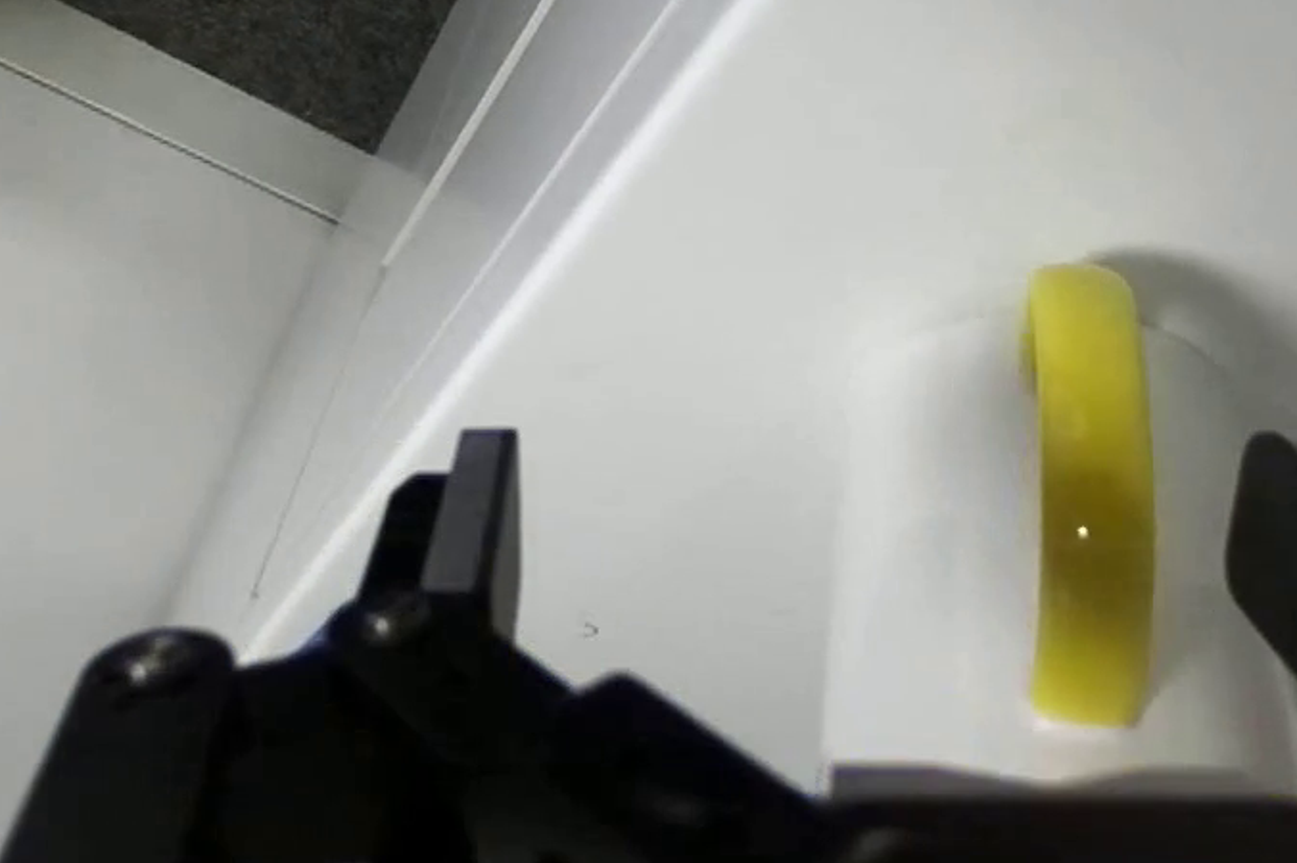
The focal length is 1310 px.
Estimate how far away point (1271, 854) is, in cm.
8.0
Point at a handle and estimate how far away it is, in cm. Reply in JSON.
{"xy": [1092, 501], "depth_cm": 18.3}
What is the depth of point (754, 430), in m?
0.295
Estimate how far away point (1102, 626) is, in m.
0.180
